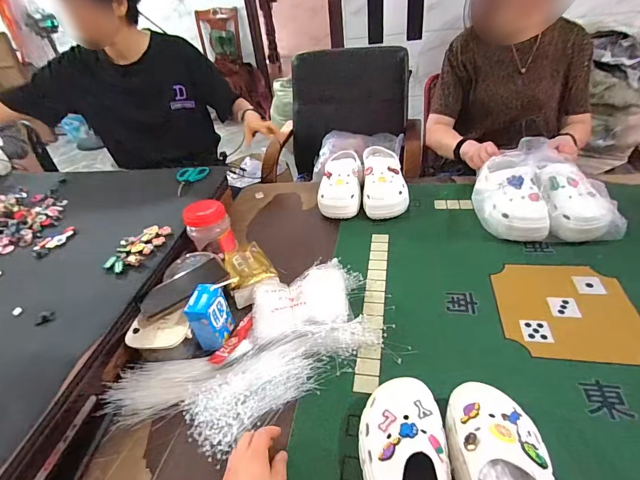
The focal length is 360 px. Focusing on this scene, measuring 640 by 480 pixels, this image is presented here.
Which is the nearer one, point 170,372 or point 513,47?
point 170,372

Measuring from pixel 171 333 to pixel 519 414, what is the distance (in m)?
0.531

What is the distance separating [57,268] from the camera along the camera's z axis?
2.376 ft

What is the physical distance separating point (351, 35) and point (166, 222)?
79.86 inches

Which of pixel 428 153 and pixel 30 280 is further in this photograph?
pixel 428 153

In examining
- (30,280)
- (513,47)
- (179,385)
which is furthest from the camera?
(513,47)

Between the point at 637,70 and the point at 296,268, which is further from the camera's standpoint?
the point at 637,70

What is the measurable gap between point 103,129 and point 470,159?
1.187 m

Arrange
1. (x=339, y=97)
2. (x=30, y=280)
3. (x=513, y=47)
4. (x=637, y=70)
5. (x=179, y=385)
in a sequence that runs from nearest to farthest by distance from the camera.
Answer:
1. (x=179, y=385)
2. (x=30, y=280)
3. (x=513, y=47)
4. (x=339, y=97)
5. (x=637, y=70)

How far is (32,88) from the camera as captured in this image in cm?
110.3

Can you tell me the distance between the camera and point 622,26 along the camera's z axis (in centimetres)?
178.7

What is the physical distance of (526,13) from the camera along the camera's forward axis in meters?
0.981

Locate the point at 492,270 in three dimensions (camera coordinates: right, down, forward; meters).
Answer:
(0.351, 0.061, 0.736)

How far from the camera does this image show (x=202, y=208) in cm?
77.7

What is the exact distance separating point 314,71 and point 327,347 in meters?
1.212

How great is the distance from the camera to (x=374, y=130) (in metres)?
1.537

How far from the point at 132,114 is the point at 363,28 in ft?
5.404

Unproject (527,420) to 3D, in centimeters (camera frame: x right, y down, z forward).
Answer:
(25.2, 21.9, 43.9)

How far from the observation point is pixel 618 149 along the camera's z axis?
191.3 centimetres

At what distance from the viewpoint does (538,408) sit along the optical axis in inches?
20.79

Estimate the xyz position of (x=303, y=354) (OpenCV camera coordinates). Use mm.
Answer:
(-28, 191, 604)

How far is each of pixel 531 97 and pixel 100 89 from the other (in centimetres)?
133.6

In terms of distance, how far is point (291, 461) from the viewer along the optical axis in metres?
0.494
